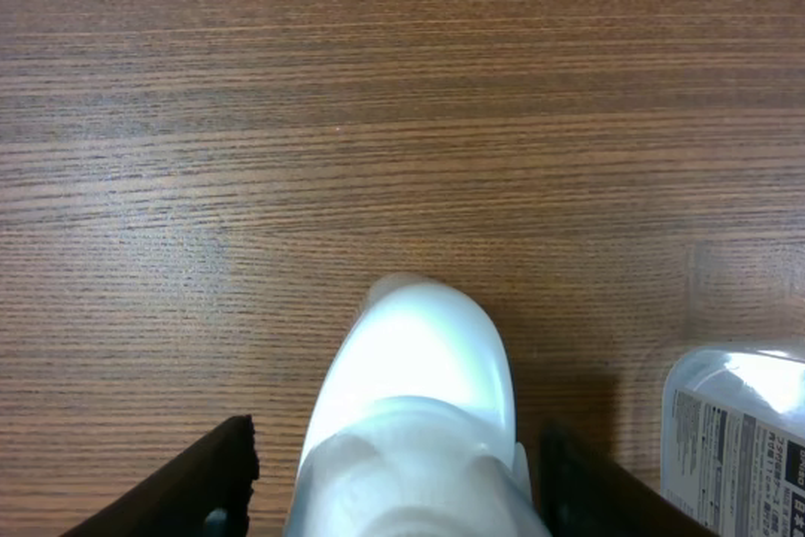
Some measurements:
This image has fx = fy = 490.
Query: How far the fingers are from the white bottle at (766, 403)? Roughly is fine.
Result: 100 mm
